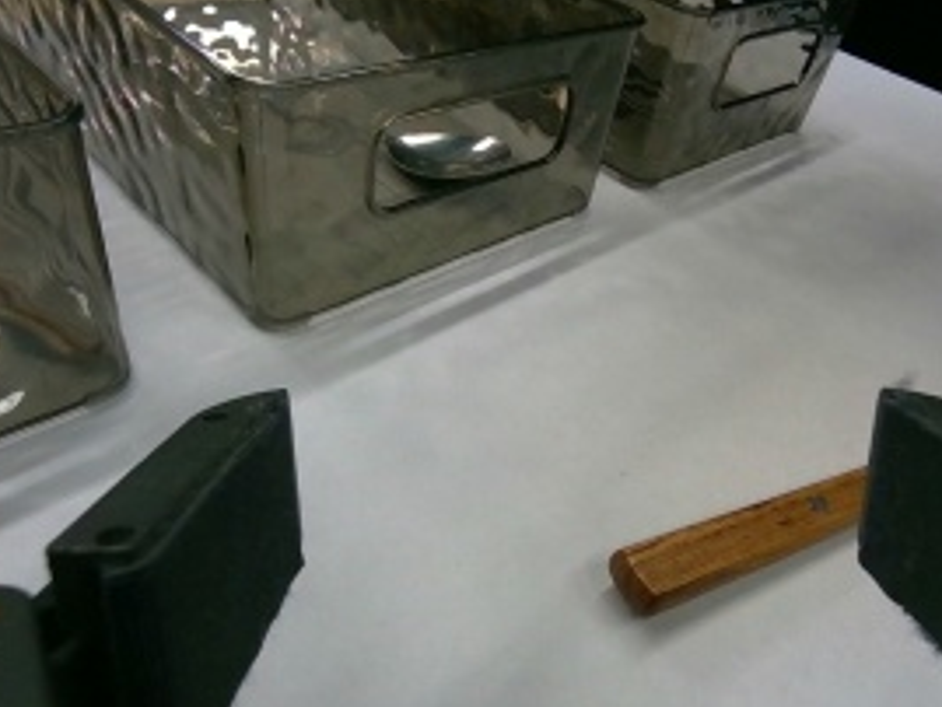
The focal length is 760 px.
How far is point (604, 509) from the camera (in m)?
0.200
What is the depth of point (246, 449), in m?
0.084
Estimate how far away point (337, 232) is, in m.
0.219
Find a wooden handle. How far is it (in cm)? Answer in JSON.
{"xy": [674, 565], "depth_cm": 17.7}
